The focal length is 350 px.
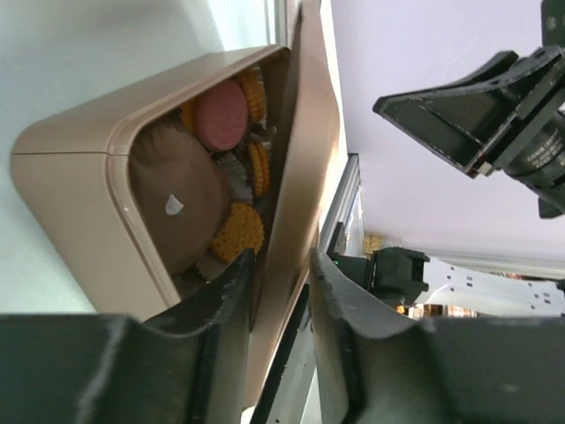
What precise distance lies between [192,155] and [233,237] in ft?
0.341

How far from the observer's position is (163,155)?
15.2 cm

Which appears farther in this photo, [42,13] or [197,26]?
[197,26]

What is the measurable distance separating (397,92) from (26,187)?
653mm

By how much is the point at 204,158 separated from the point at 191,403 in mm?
124

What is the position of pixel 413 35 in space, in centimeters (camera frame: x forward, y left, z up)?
(58.9, -22.1, 30.8)

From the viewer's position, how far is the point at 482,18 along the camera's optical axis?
54.6 cm

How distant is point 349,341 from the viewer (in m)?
0.064

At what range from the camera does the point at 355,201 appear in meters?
0.771

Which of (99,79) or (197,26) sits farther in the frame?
(197,26)

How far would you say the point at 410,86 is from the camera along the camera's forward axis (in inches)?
25.42

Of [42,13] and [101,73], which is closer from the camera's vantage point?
[42,13]

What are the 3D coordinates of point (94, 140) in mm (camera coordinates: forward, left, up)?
(119, 66, 26)

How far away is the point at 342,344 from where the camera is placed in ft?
0.231

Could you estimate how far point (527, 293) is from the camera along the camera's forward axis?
0.489 meters

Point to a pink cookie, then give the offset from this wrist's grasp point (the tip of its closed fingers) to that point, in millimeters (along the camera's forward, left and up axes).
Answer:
(221, 115), offset (67, 39, 80)

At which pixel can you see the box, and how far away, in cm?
(71, 177), 12.4 cm

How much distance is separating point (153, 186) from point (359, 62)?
1.956 feet

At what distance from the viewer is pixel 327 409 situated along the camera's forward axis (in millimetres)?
103
